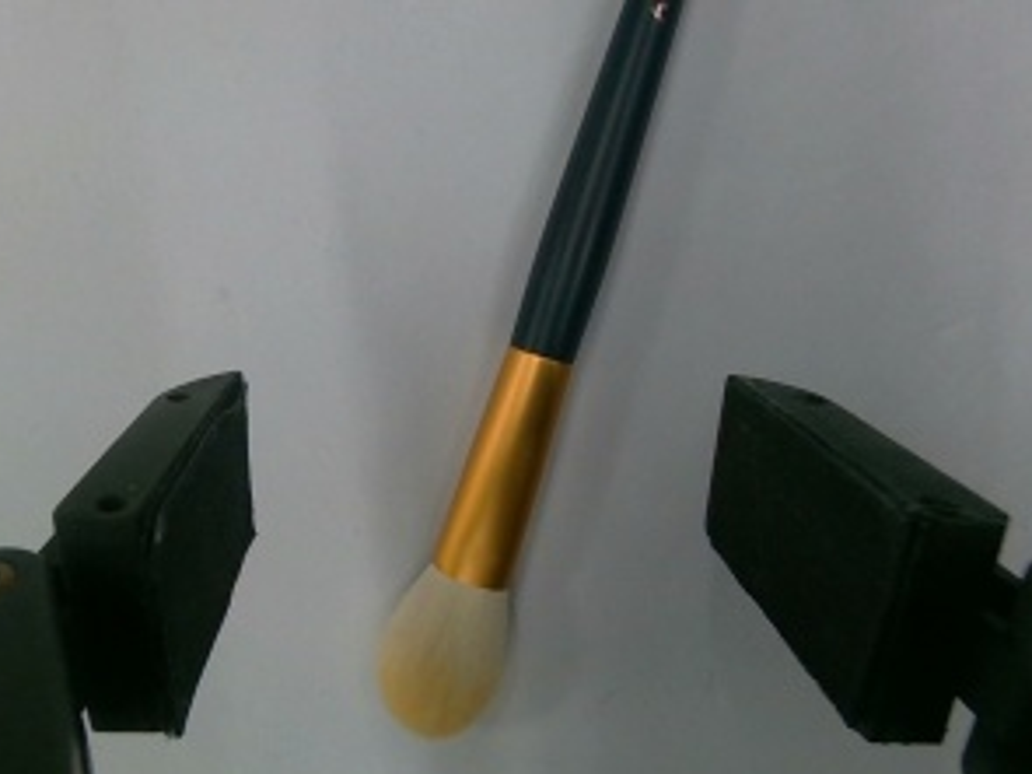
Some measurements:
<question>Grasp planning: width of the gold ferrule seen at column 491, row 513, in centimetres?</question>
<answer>1.4 centimetres</answer>
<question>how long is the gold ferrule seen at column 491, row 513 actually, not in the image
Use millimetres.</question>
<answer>46 millimetres</answer>
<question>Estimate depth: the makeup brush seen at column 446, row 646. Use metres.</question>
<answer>0.151 metres</answer>
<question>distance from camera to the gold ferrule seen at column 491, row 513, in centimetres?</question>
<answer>14.8 centimetres</answer>
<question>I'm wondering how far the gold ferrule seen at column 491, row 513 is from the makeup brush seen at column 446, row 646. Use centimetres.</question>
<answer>2.8 centimetres</answer>
